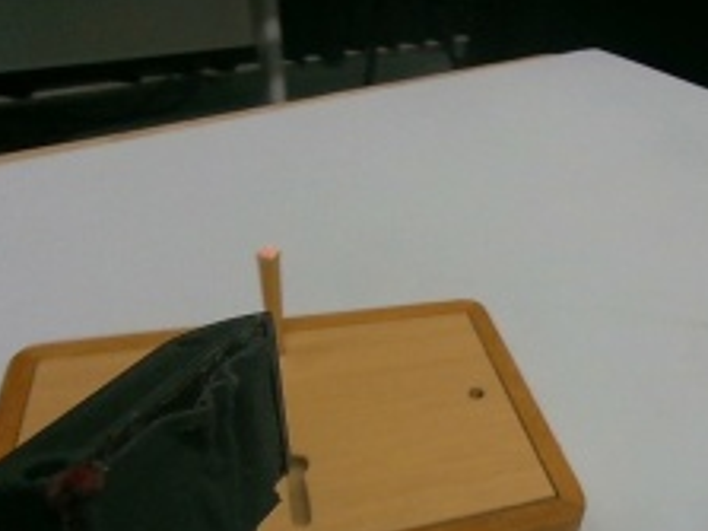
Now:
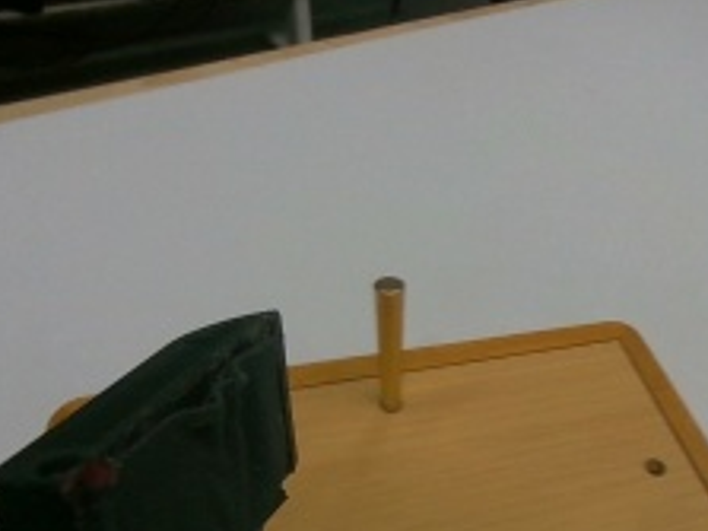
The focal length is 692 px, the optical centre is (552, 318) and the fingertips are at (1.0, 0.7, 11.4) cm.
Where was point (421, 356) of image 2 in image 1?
[307, 321]
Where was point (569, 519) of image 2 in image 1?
[402, 424]
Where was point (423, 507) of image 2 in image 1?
[291, 415]
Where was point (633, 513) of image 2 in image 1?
[453, 421]
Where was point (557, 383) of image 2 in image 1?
[410, 339]
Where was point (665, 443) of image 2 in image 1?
[488, 378]
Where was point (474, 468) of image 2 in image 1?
[334, 392]
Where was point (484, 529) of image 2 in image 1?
[334, 429]
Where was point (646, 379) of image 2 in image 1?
[482, 337]
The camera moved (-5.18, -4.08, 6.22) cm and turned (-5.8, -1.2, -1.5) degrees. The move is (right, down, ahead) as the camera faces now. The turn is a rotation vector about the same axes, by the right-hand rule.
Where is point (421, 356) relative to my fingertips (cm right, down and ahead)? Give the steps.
Match in image 1: (307, 321)
Lens distortion: small
Corrected for the turn = (307, 321) rotated by (5.8, 1.2, 1.5) degrees = (323, 245)
Disparity in y = 245 − 356 = -111 px
Pixels from centre = 245 − 318 = -73 px
Depth = (focal length × move down − pixels from centre × move ahead) ÷ disparity = (692 × (-4.08) − (-73) × 6.22) ÷ (-111) = (-2823.36 − (-454.06)) ÷ (-111) = -2369.3 ÷ (-111) = 21.3 cm
Right of the camera = (x − centre x) × depth ÷ focal length = (421 − 552) × 21.3 ÷ 692 = -4.0 cm
Down from the camera = (y − centre y) × depth ÷ focal length = (356 − 318) × 21.3 ÷ 692 = 1.2 cm
Offset = (right, down, depth) − fingertips = (-4.0, 1.2, 21.3) − (1.0, 0.7, 11.4) = (-5.0, 0.5, 9.9) cm
Between the fingers? no
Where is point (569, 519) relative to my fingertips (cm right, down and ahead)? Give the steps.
Match in image 1: (402, 424)
Lens distortion: small
Corrected for the turn = (402, 424) rotated by (5.8, 1.2, 1.5) degrees = (417, 349)
Disparity in y = 349 − 519 = -170 px
Pixels from centre = 349 − 318 = 31 px
Depth = (focal length × move down − pixels from centre × move ahead) ÷ disparity = (692 × (-4.08) − 31 × 6.22) ÷ (-170) = (-2823.36 − 192.82) ÷ (-170) = -3016.18 ÷ (-170) = 17.7 cm
Right of the camera = (x − centre x) × depth ÷ focal length = (569 − 552) × 17.7 ÷ 692 = 0.4 cm
Down from the camera = (y − centre y) × depth ÷ focal length = (519 − 318) × 17.7 ÷ 692 = 5.1 cm
Offset = (right, down, depth) − fingertips = (0.4, 5.1, 17.7) − (1.0, 0.7, 11.4) = (-0.6, 4.4, 6.3) cm
Between the fingers? no
